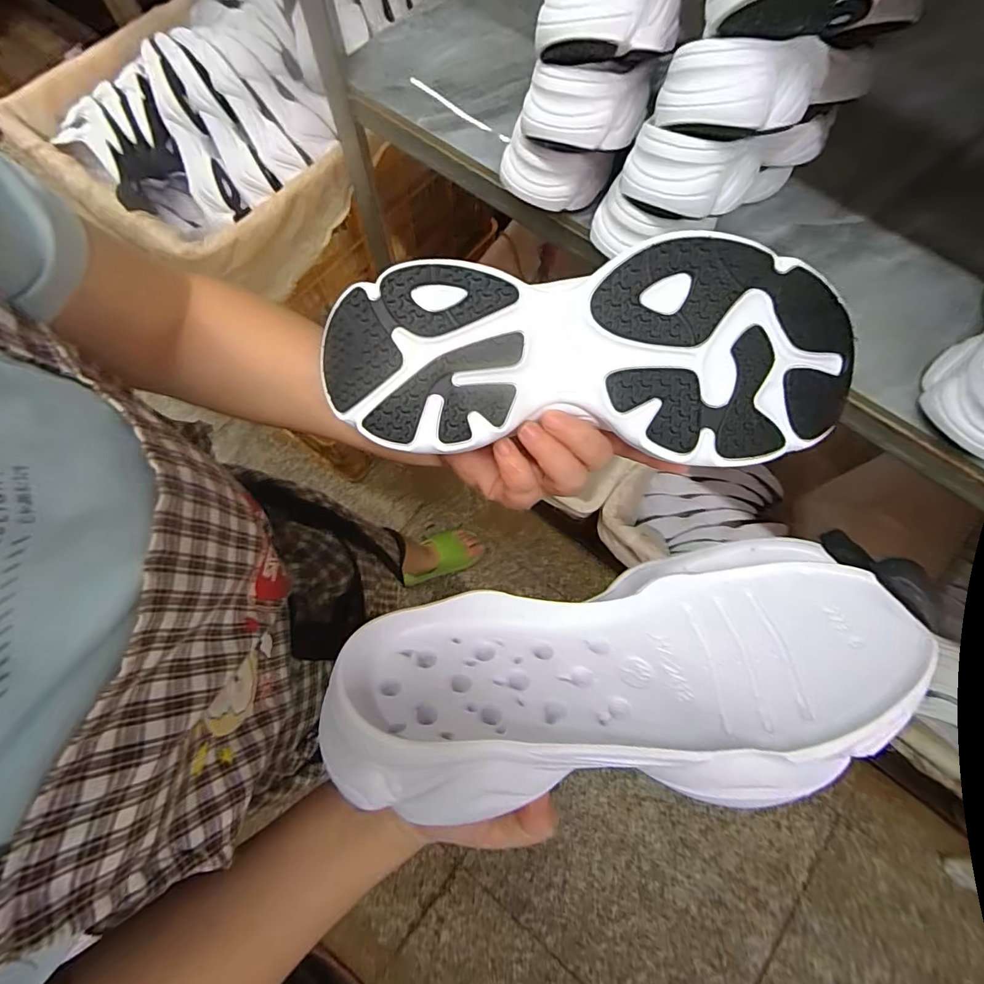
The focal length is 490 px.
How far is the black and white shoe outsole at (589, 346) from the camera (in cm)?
25.4
